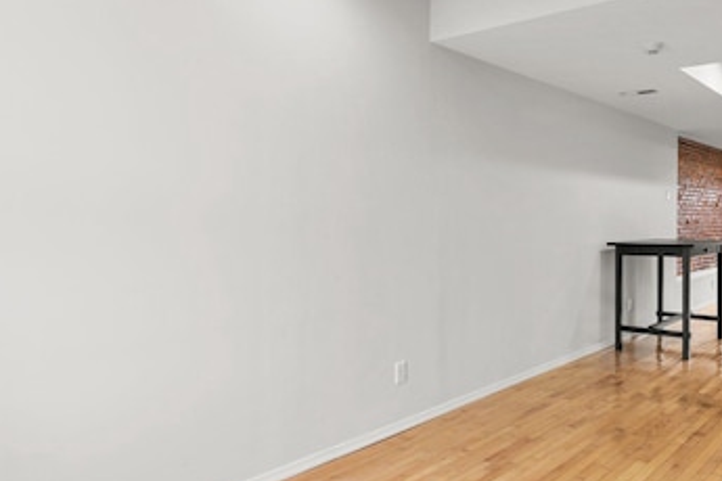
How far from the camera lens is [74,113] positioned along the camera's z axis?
2362 millimetres

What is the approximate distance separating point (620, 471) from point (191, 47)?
279 cm

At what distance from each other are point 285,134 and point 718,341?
5022 mm

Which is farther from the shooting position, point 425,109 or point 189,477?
point 425,109

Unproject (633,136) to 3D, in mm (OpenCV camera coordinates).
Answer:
(2888, -1098, 6239)

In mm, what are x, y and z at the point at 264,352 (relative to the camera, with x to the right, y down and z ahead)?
(-429, 515, 2970)

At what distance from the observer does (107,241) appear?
2.46 meters

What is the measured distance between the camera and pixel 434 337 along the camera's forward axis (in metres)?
3.88

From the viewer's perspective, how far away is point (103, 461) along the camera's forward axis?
2.47 metres

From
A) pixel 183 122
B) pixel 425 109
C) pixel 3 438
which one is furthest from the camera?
pixel 425 109

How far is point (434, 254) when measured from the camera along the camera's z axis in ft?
12.7

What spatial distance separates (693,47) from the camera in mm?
3635

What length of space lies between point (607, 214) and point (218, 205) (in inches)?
168

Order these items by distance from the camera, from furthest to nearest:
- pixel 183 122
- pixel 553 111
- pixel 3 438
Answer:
1. pixel 553 111
2. pixel 183 122
3. pixel 3 438

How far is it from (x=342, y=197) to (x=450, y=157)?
1.01 meters

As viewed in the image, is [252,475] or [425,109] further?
[425,109]

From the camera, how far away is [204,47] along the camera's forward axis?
2.71 meters

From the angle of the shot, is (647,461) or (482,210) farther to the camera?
(482,210)

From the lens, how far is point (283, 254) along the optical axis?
9.94ft

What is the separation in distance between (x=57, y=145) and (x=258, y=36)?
102 centimetres

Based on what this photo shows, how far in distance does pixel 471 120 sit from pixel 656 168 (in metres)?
3.78

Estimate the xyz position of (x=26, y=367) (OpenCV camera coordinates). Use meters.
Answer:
(-1.12, 0.43, 2.28)

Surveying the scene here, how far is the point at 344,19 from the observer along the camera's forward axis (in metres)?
3.28
